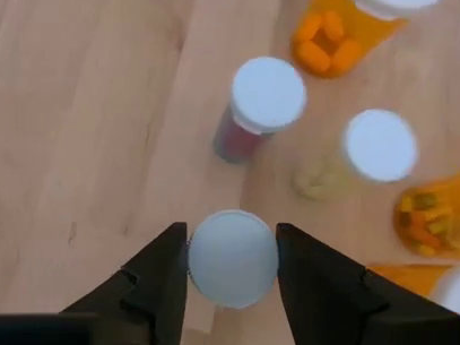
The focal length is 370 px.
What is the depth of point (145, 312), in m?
0.058
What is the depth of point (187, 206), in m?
0.177
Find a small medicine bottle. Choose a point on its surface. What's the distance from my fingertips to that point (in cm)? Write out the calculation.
Where the fingertips would meet: at (235, 236), depth: about 10.9 cm
Small medicine bottle: at (267, 103), depth: about 12.7 cm
Ahead = object depth - fingertip depth = 12.7 - 10.9 = 1.8 cm
Right of the fingertips: about 1.3 cm
Down from the fingertips: about -4.3 cm
Distance = sqrt(ahead^2 + right^2 + down^2) = sqrt(1.8^2 + 1.3^2 + (-4.3)^2) = 4.8 cm
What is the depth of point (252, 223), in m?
0.104
